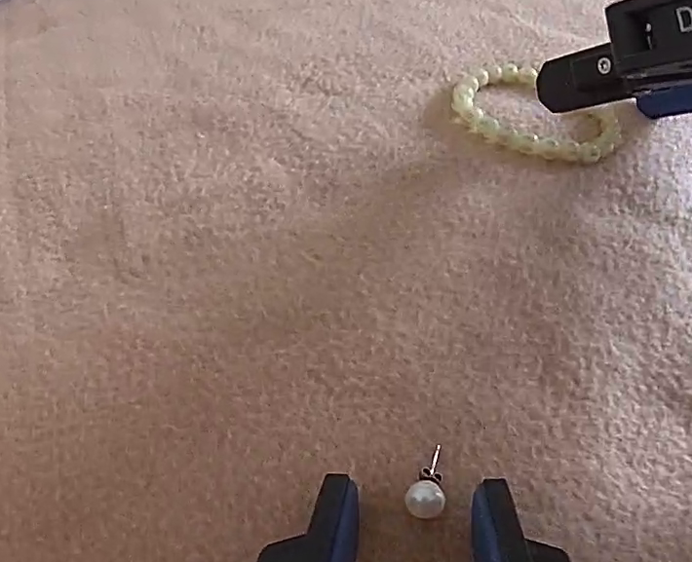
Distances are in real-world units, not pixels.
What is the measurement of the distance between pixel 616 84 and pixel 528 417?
0.104m

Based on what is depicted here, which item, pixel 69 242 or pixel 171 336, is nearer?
pixel 171 336

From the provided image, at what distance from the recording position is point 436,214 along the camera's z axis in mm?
178

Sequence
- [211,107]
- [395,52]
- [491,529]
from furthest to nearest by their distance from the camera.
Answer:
[395,52]
[211,107]
[491,529]

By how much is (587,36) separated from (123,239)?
22.4cm

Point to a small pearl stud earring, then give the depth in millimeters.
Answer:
(425, 501), 119 millimeters

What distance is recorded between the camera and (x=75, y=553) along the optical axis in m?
0.115

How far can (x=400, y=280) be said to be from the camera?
162 mm

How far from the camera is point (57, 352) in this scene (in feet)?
0.484

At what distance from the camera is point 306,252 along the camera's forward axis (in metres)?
0.168

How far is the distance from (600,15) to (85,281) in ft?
0.889

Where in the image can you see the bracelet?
(520, 124)

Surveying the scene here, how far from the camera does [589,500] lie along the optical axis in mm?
125

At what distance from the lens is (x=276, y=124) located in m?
0.204

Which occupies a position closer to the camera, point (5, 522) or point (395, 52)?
point (5, 522)

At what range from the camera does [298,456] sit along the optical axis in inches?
5.18

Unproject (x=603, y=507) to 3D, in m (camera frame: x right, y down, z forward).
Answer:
(0.060, 0.052, 0.124)

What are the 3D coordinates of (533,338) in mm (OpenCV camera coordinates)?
(49, 15, 152)

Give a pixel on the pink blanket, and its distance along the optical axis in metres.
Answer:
[174,275], 0.163 metres

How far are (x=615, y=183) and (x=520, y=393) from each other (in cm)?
9.3
